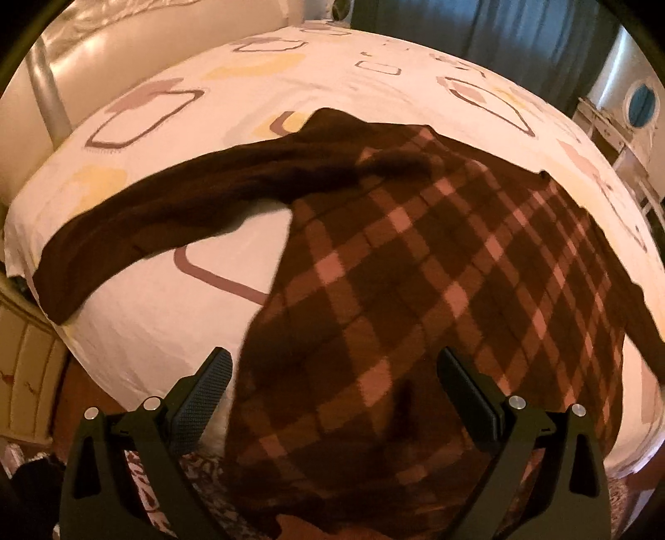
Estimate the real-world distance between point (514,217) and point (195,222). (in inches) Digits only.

11.2

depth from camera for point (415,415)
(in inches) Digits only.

4.7

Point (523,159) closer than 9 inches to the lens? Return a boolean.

False

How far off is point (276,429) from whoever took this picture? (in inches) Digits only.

4.7

